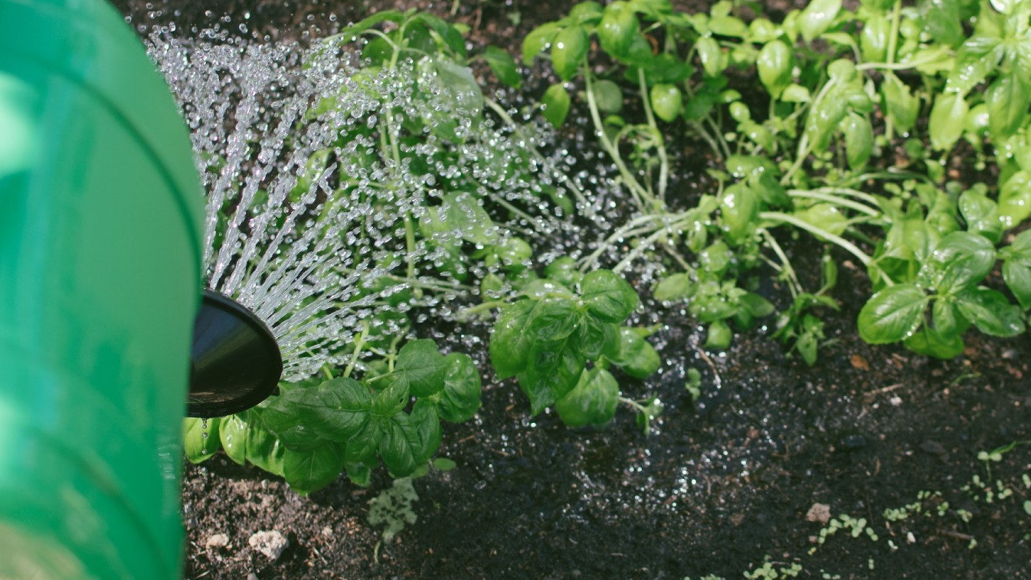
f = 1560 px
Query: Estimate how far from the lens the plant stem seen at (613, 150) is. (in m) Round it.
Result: It's 1.07 m away.
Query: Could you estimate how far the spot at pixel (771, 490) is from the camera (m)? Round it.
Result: 0.96 m or so.
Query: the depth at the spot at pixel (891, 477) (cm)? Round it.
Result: I'd say 98 cm.
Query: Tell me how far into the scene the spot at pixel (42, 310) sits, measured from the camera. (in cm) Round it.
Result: Around 52 cm.
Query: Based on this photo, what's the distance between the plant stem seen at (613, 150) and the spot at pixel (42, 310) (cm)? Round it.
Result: approx 59 cm
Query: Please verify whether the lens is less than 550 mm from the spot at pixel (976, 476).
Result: No.
